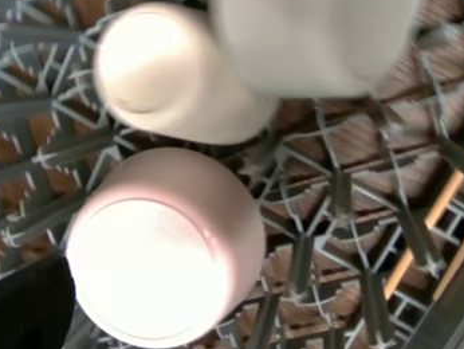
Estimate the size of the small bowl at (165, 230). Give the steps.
True span ≈ 11.3 cm
Opposite edges: (92, 320), (235, 177)
Span in the image = √((235 − 92)² + (320 − 177)²) = 202 px
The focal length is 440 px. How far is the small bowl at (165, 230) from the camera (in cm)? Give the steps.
Depth = focal length × true span / span in the image = 440 × 11.3 / 202 = 24.6 cm
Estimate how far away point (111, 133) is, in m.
0.307
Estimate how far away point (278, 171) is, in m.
0.302
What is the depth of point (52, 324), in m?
0.087
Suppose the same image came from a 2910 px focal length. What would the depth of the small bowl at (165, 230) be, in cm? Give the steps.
Depth = focal length × true span / span in the image = 2910 × 11.3 / 202 = 162.8 cm
